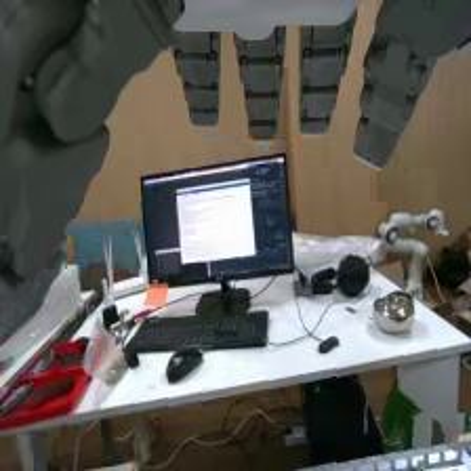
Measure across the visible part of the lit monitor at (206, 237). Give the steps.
Real span ≈ 53.9 cm
Edges: (147, 243), (292, 230)
Apparent span = √((292 − 147)² + (243 − 230)²) = 146 px
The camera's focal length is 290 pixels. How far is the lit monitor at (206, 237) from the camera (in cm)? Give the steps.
Distance from the camera = focal length × real span / apparent span = 290 × 53.9 / 146 = 107.1 cm
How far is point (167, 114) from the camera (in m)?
2.651
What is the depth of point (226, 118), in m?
2.666
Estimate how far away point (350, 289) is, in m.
1.015
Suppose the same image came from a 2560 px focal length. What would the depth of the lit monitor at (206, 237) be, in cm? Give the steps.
Distance from the camera = focal length × real span / apparent span = 2560 × 53.9 / 146 = 945.1 cm
